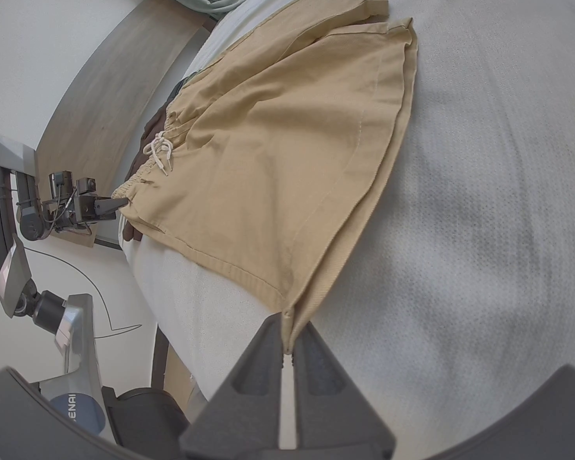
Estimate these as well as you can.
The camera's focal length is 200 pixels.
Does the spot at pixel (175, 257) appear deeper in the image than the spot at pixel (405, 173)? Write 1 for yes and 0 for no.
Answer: 1
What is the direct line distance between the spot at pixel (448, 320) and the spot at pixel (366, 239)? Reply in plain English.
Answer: Straight line: 5.7 cm.
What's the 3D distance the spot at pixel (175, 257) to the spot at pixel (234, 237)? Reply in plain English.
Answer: It's about 13.8 cm.
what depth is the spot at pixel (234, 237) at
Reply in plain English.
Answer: Somewhere near 17.8 cm.
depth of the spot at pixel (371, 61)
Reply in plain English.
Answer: Roughly 11.6 cm from the viewpoint.
